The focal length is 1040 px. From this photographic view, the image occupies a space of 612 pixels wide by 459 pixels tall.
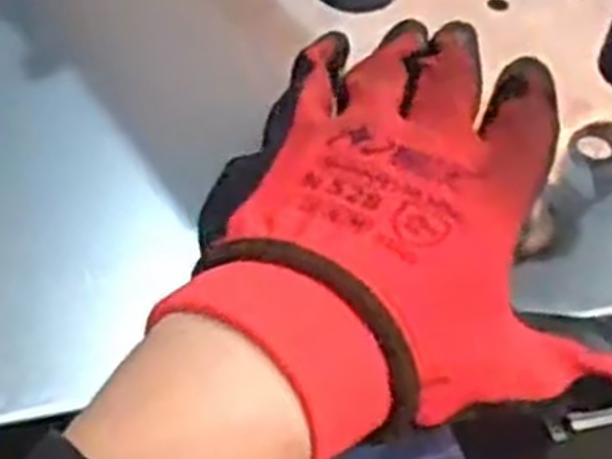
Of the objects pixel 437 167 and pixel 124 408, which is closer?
pixel 124 408

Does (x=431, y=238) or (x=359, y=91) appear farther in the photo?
(x=359, y=91)

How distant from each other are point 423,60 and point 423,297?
109 mm

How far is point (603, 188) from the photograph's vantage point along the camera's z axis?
348mm

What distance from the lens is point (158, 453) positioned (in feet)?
0.758

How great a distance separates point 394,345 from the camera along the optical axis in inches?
9.86

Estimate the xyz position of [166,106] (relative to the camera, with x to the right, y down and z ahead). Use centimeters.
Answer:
(-4.8, -4.2, 35.5)

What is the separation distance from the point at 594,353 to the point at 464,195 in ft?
0.188

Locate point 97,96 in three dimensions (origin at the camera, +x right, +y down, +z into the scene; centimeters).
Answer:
(-7.2, -4.7, 35.8)

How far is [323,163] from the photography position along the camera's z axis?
29.0 cm

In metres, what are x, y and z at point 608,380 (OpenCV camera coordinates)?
(0.080, 0.040, 0.299)

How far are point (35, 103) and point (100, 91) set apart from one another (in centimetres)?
2.3

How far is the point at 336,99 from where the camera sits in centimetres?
32.8

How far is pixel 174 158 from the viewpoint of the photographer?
1.101ft

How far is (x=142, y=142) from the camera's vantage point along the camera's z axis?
0.343 m

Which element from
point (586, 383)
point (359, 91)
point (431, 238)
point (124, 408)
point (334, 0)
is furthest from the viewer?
point (334, 0)

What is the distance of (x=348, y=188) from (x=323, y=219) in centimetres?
1.5

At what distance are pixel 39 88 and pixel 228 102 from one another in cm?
6.7

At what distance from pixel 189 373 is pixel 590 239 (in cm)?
14.6

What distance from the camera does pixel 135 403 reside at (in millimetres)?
239

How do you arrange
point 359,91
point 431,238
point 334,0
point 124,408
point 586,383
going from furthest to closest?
point 334,0 → point 359,91 → point 586,383 → point 431,238 → point 124,408

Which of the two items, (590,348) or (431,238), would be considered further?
(590,348)

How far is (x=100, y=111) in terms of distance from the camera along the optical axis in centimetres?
35.3
